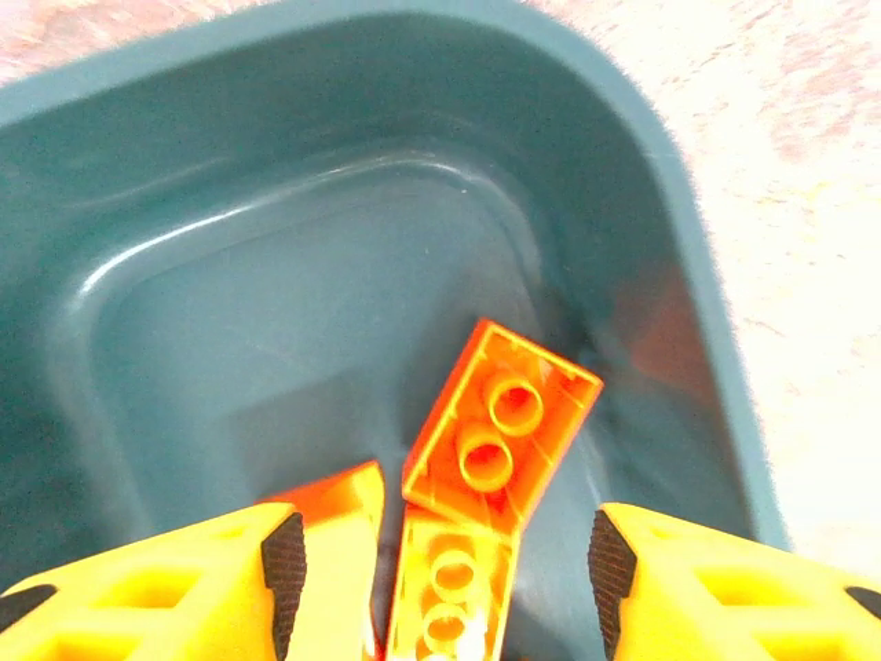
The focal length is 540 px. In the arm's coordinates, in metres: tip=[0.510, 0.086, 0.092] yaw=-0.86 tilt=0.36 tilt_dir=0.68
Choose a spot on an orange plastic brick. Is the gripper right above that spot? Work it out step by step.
Orange plastic brick: at (512, 406)
Where the gripper would land: (445, 448)
Error right in the picture ~ 0.018 m
Error up in the picture ~ 0.010 m
Picture right, in the arm's axes = (cos(yaw), sin(yaw)) = (cos(-0.86), sin(-0.86)) = (0.652, -0.758)
Picture up, in the arm's axes = (-sin(yaw), cos(yaw)) = (0.758, 0.652)
Move = error right * picture right + error up * picture up = 0.018 * (0.652, -0.758) + 0.010 * (0.758, 0.652) = (0.019, -0.007) m
Goal = tip + move = (0.510, 0.086) + (0.019, -0.007) = (0.529, 0.079) m
Length of the move = sqrt(0.019**2 + (-0.007)**2) = 0.02025 m
Lined up (within 0.02 m)? 0.02025 >= 0.02, so no
